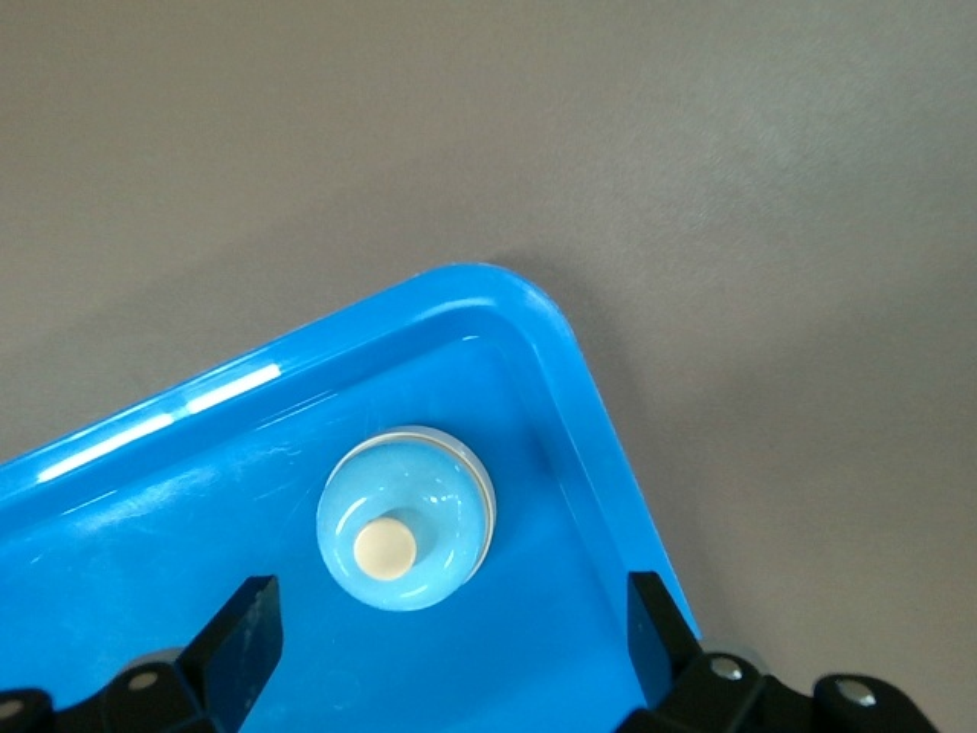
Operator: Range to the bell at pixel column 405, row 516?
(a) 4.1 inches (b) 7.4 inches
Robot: b
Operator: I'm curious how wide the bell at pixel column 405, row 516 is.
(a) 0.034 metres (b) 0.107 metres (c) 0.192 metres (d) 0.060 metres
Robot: d
